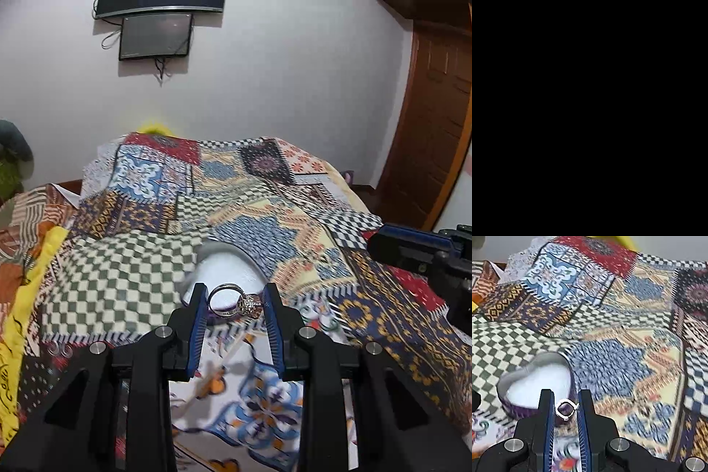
- Nearer to camera: the spot at pixel 692,310, or the spot at pixel 525,349? Answer in a sentence.
- From the camera's viewpoint, the closer of the spot at pixel 692,310 and the spot at pixel 525,349 is the spot at pixel 525,349.
- Based on this photo, what's the distance between the spot at pixel 563,276 and the spot at pixel 491,386? Round it. Answer in a sentence.
- The spot at pixel 491,386 lies at a distance from the spot at pixel 563,276 of about 36 centimeters.
- How far does the spot at pixel 491,386 lie from the point of view of this shot? Round it. Answer in a sentence.
- Judging by eye, the spot at pixel 491,386 is 33 centimeters from the camera.
- depth of the spot at pixel 550,260
Round it. Answer in a sentence.
- Seen from the camera, the spot at pixel 550,260 lies at a depth of 59 centimeters.
- Find the distance between the spot at pixel 575,274 and the camera. Round it. Answer in a sentence.
- The estimated depth of the spot at pixel 575,274 from the camera is 60 centimeters.
- Looking at this photo, would you say the spot at pixel 563,276 is nearer to the camera than the spot at pixel 555,456?
- No.
- What is the distance between the spot at pixel 525,349 and the spot at pixel 692,310, measured point to point? Round it. Answer in a sentence.
- distance from the spot at pixel 525,349 to the spot at pixel 692,310 is roughly 45 centimeters
- Measure the spot at pixel 555,456 to the spot at pixel 575,274, straight line. Round it. Answer in a sentence.
- The spot at pixel 575,274 lies at a distance from the spot at pixel 555,456 of about 48 centimeters.
